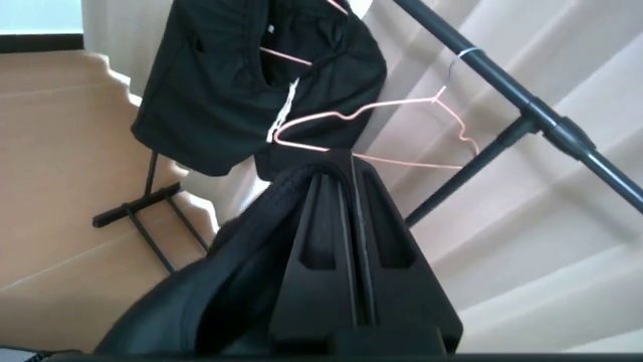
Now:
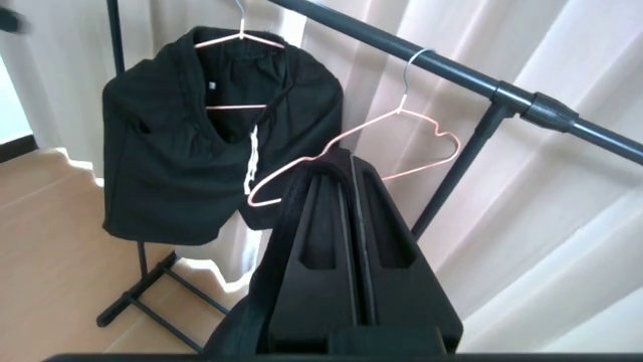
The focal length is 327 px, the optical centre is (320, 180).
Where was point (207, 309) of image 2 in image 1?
[193, 242]
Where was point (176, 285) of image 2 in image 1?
[172, 213]
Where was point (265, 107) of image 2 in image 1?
[311, 65]
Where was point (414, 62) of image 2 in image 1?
[462, 57]
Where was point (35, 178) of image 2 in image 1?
[74, 75]
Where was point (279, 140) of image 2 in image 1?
[315, 100]
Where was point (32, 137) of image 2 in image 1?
[81, 37]
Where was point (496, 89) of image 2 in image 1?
[529, 103]
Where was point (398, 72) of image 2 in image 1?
[443, 70]
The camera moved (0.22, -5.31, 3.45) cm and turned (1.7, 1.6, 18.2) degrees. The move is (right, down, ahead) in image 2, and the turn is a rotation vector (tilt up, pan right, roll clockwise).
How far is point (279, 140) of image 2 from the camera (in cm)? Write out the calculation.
Same point in image 1: (315, 100)
Lens distortion: small
Without the rotation = (315, 100) rotated by (-1.7, -1.6, -18.2) degrees = (283, 117)
Parallax in y = 117 − 140 = -23 px
Pixels from centre = 117 − 180 = -63 px
Depth = (focal length × move down − pixels from centre × move ahead) ÷ parallax = (327 × (-5.31) − (-63) × 3.45) ÷ (-23) = (-1736.37 − (-217.35)) ÷ (-23) = -1519.02 ÷ (-23) = 66.0 cm
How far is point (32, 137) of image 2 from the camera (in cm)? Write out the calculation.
Same point in image 1: (81, 37)
Lens distortion: small
Without the rotation = (81, 37) rotated by (-1.7, -1.6, -18.2) degrees = (37, 129)
Parallax in y = 129 − 137 = -8 px, too small to triangulate
Depth ≈ 156.9 cm
